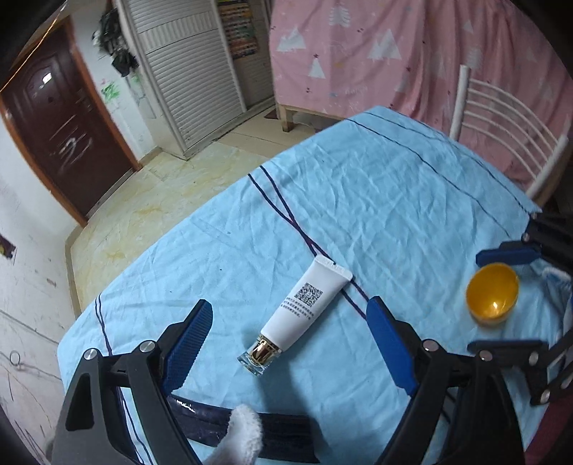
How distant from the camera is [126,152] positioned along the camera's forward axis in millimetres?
1591

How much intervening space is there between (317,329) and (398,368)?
0.065 m

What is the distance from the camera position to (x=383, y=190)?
7.17 inches

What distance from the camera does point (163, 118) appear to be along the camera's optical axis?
1297 millimetres

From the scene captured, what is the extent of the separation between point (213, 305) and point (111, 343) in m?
0.113

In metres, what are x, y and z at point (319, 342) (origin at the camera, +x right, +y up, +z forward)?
(0.019, -0.060, 0.123)

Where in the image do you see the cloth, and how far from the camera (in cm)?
(394,200), 17.4 cm

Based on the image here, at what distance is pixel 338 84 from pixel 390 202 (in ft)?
4.344

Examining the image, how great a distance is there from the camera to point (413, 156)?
0.202 m

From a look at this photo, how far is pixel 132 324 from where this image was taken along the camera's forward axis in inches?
5.53

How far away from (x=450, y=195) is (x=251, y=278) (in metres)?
0.200

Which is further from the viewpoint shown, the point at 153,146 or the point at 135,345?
the point at 153,146

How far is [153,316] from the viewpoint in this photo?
14.3cm

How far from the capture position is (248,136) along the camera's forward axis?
1.694 m

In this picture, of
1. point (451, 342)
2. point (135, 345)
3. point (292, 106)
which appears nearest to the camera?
point (451, 342)

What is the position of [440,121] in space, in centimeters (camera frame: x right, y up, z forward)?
(88.9, 71.8, 90.5)

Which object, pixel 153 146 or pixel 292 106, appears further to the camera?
pixel 153 146

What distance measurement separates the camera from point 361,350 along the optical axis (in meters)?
0.116
